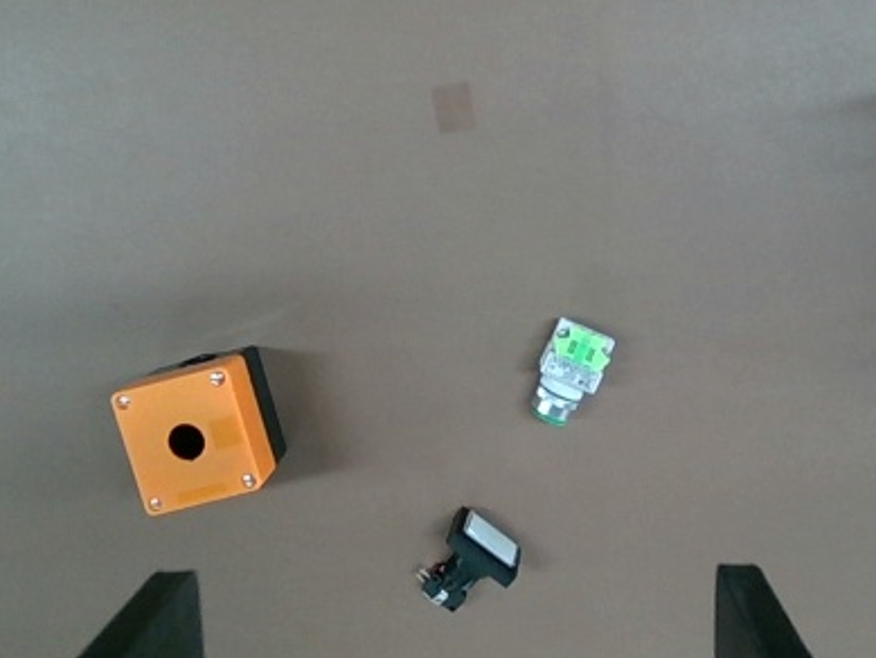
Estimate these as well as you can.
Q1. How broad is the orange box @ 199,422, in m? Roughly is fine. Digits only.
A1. 0.09

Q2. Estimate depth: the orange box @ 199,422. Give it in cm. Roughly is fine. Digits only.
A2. 51

